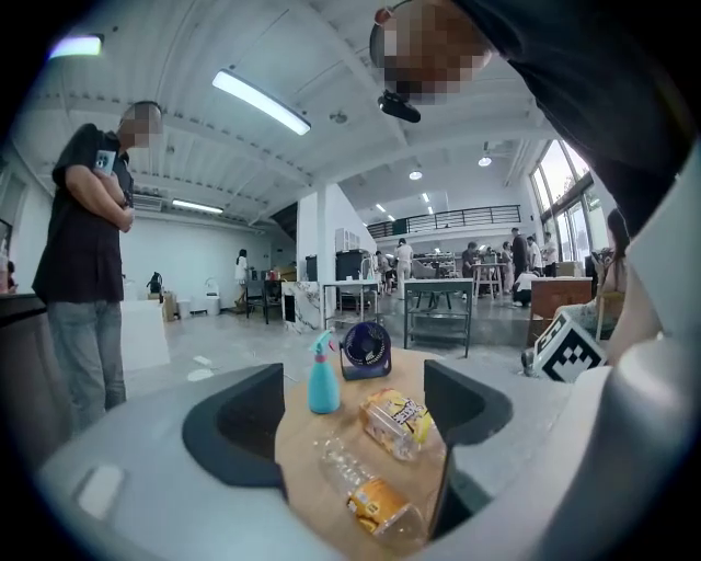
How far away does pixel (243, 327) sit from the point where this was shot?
Roughly 2.63 m from the viewpoint.

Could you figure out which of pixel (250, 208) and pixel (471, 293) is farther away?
Pixel (250, 208) is farther.

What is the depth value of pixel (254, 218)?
Estimated at 4.04 m.

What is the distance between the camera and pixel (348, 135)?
Around 1.90 m.

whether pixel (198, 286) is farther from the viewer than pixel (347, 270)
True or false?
true

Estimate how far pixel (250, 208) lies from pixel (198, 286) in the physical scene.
Just about 2.46 m.

